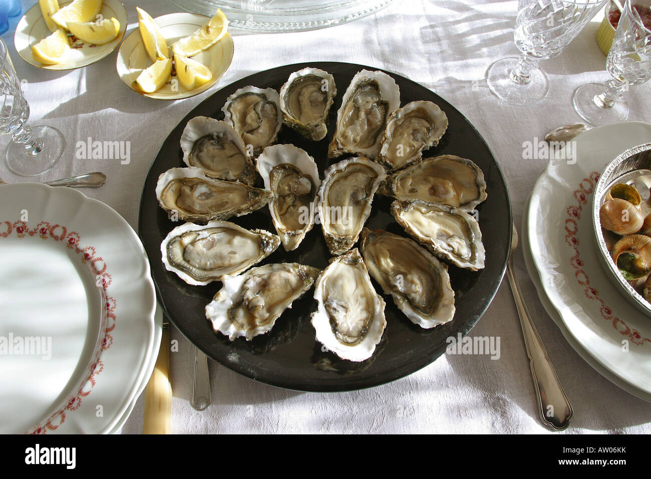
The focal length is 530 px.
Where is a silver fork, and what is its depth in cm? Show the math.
Location: (540, 360)
Endpoints: (512, 225), (561, 430)
Apparent size = √((561 - 512)² + (430 - 225)²) = 211 px
Real size ≈ 16.0 cm
Depth = focal length × real size / apparent size = 530 × 16.0 / 211 = 40.2 cm
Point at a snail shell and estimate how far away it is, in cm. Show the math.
Location: (620, 217)
Endpoints: (599, 210), (642, 224)
Apparent size = √((642 - 599)² + (224 - 210)²) = 45 px
Real size ≈ 3.6 cm
Depth = focal length × real size / apparent size = 530 × 3.6 / 45 = 42.4 cm
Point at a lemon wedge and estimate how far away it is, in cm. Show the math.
Location: (202, 36)
Endpoints: (176, 54), (228, 19)
Apparent size = √((228 - 176)² + (54 - 19)²) = 63 px
Real size ≈ 6.4 cm
Depth = focal length × real size / apparent size = 530 × 6.4 / 63 = 53.8 cm
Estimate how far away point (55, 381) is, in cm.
39.7
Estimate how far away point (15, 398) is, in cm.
38.9
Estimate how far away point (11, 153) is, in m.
0.514
